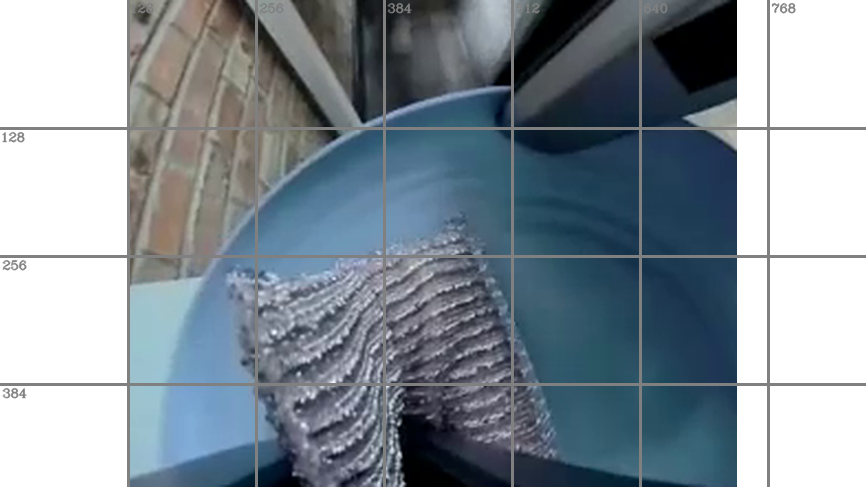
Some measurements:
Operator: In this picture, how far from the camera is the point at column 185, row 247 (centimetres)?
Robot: 30.4
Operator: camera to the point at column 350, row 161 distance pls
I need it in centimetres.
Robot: 11.8
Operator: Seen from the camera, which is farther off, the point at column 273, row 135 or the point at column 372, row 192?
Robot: point at column 273, row 135
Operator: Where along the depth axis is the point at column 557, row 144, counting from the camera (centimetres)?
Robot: 10.1
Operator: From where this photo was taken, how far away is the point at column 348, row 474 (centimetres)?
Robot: 6.7
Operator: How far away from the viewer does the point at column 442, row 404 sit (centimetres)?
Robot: 10.2
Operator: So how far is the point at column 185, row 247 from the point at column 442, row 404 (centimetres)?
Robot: 34.3
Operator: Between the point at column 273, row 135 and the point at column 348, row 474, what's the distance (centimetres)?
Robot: 58.1
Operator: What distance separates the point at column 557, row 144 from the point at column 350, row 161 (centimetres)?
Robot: 7.0
